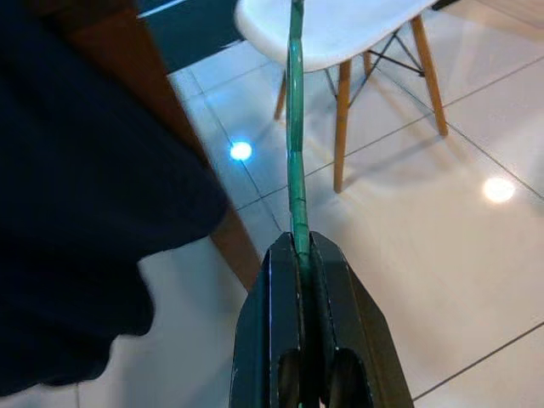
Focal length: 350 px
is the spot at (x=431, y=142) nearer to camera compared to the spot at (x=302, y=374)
No

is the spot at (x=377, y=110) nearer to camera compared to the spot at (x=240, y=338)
No

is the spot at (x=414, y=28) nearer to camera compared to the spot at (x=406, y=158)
Yes

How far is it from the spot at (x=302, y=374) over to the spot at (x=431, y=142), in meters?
~0.924 meters

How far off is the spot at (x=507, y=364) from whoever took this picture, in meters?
~0.610 meters

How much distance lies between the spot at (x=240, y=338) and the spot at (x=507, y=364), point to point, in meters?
~0.733 meters

